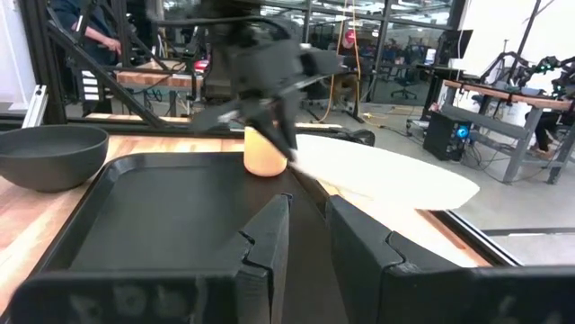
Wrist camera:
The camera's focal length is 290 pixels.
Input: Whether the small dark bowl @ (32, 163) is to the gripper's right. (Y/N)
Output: N
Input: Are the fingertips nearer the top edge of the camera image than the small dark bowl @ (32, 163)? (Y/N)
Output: N
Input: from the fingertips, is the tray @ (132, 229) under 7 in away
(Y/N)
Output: N
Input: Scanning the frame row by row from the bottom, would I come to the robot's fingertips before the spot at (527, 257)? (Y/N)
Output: N
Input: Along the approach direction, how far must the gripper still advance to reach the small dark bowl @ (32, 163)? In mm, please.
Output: 263
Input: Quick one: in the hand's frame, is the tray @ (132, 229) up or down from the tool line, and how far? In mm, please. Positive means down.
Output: 154
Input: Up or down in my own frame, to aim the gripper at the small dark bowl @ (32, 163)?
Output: down
